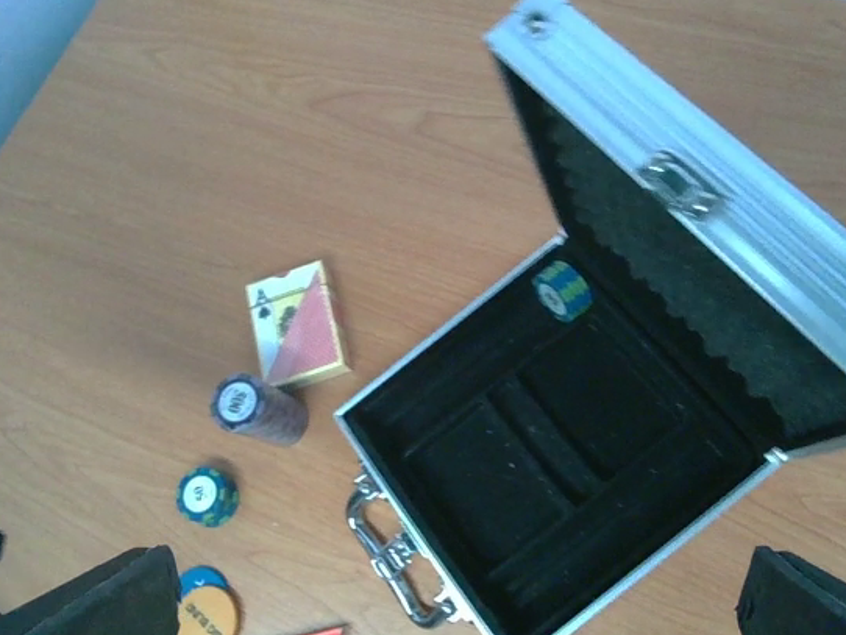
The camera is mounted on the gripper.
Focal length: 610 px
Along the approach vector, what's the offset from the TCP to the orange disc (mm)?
~238 mm
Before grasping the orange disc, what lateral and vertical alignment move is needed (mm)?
180 mm to the left and 276 mm down
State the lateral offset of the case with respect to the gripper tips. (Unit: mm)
58 mm to the right
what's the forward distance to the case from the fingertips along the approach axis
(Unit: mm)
~277 mm
